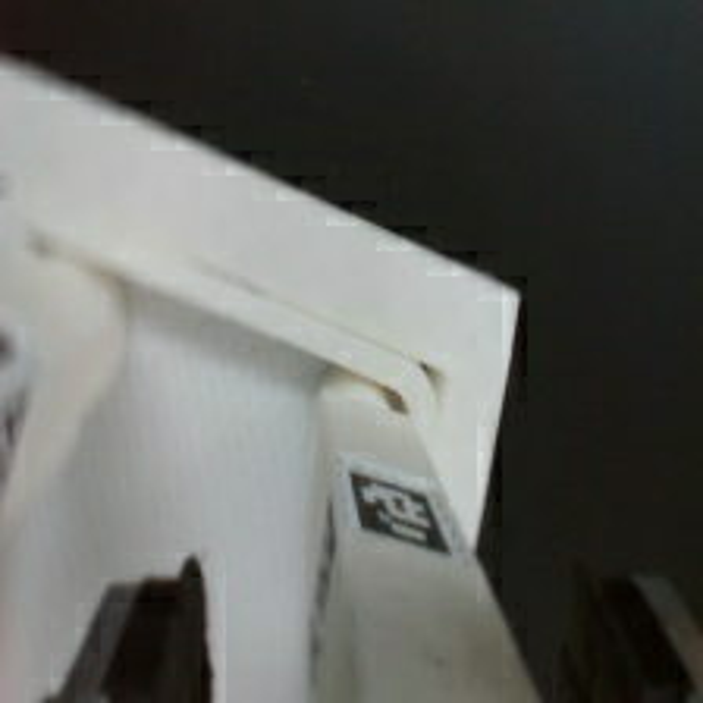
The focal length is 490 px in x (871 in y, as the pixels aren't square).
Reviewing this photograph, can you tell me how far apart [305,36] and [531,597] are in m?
0.16

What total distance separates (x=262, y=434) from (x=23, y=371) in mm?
91

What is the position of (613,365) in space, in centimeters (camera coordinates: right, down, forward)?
(10.7, 0.5, 20.8)

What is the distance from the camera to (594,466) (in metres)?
0.21

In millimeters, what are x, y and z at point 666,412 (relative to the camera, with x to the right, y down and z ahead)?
(132, 16, 212)

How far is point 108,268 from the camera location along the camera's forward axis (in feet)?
0.53

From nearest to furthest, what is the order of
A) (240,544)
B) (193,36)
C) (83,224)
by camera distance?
1. (83,224)
2. (193,36)
3. (240,544)

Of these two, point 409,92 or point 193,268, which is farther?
point 409,92

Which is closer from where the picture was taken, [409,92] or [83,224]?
[83,224]

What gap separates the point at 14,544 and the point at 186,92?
119mm

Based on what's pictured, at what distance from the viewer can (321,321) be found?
16.8 centimetres

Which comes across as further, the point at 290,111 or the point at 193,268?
the point at 290,111

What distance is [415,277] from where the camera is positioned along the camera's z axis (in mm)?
169

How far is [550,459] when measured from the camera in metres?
0.21

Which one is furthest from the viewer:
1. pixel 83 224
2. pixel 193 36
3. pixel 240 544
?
pixel 240 544

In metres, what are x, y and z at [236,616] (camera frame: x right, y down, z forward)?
(-0.049, 0.062, 0.203)

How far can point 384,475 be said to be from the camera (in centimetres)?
12.9

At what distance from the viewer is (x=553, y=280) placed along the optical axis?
202mm

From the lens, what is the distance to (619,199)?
200mm

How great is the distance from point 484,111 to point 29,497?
0.17m

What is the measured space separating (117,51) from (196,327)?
0.201ft

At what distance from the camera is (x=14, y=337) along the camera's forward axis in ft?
0.40

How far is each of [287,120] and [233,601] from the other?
0.360 ft
